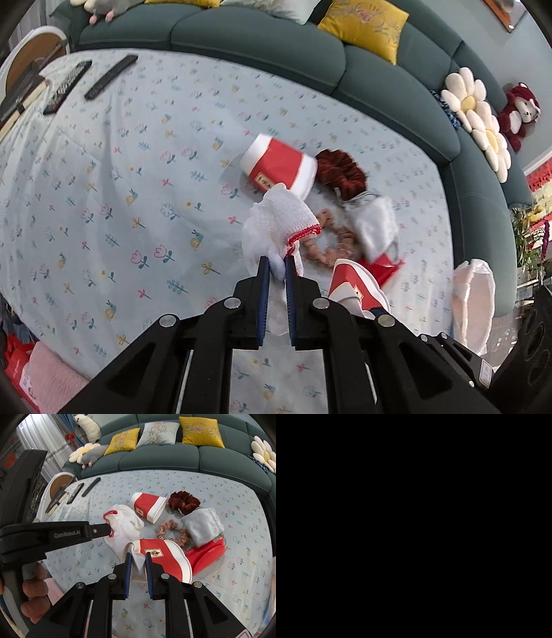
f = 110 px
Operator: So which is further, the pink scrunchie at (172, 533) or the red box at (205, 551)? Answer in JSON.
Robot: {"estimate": "pink scrunchie"}
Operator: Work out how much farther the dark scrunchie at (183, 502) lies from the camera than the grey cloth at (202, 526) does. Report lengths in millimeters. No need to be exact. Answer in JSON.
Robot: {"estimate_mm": 62}
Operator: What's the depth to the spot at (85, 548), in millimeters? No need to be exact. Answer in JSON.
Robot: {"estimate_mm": 292}
